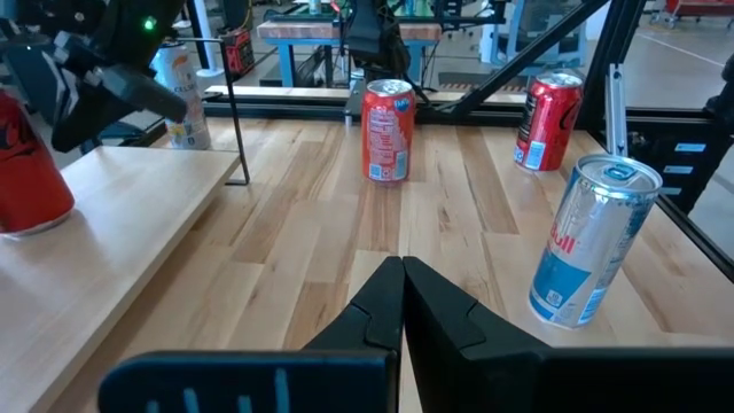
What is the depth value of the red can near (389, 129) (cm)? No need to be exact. 45 centimeters.
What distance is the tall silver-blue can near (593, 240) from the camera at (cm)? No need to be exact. 26 centimeters.
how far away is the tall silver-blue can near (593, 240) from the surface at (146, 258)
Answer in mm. 352 millimeters.
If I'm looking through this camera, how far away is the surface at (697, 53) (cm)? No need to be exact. 379 centimeters.
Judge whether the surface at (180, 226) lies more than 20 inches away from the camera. No.
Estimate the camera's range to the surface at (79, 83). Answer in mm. 306 millimeters.
